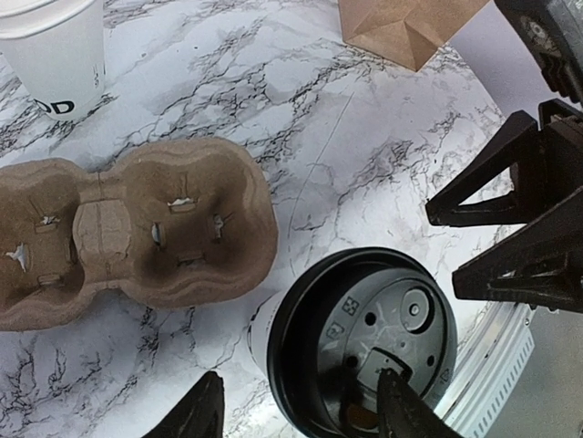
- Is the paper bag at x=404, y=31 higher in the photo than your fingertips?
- yes
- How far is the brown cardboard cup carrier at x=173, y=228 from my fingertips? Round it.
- 0.16 m
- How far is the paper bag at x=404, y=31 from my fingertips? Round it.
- 0.41 m
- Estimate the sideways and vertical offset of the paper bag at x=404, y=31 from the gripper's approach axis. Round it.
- right 0.14 m / up 0.18 m
